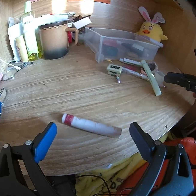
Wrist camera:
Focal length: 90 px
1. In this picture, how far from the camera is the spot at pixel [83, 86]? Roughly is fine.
18 centimetres.
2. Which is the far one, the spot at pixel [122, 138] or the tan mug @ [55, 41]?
The tan mug @ [55, 41].
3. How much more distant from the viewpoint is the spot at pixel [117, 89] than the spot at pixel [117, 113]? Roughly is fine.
4 centimetres.
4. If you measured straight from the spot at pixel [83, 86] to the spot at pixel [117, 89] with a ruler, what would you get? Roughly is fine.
7 centimetres.
